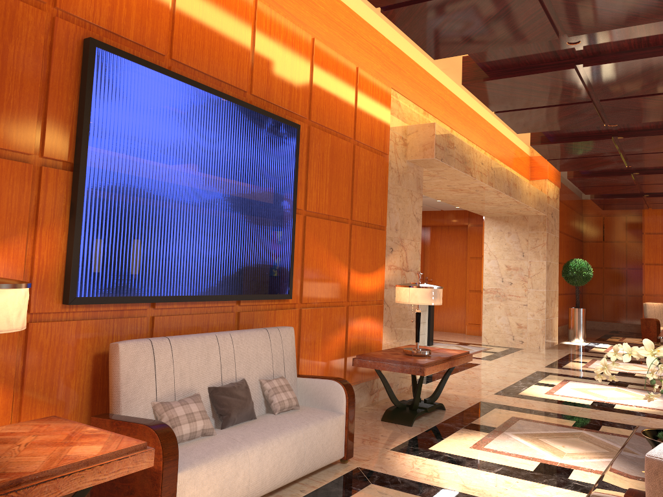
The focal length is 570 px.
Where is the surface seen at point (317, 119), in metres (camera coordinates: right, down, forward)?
(-0.12, -0.95, 5.14)

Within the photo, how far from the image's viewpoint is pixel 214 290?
12.9 ft

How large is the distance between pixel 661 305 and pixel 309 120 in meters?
12.8

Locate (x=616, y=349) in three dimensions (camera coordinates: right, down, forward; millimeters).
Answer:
(1389, 605, 2794)

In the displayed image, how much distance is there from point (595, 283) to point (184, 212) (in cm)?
1662

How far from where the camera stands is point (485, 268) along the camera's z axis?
12419 mm

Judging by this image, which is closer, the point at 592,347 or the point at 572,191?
the point at 592,347

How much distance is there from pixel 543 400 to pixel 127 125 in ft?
18.2

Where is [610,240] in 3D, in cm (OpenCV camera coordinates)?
(847, 45, 1744)

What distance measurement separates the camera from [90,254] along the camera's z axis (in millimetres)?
3123

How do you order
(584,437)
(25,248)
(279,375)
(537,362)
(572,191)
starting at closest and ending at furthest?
(25,248) → (279,375) → (584,437) → (537,362) → (572,191)

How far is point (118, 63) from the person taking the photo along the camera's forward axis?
10.8ft

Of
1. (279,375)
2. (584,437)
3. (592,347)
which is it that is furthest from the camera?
(592,347)

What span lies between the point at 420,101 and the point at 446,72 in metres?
1.03

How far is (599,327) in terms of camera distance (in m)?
17.4

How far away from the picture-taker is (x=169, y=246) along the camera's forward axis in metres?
3.60

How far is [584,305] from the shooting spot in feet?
57.9

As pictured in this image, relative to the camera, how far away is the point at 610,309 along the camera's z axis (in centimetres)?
1725

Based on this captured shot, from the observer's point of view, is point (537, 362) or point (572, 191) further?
point (572, 191)

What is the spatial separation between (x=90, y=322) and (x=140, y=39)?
1.70 m

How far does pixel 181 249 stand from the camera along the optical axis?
3.68 meters

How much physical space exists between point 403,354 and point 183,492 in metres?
3.10

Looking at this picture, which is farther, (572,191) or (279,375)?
(572,191)
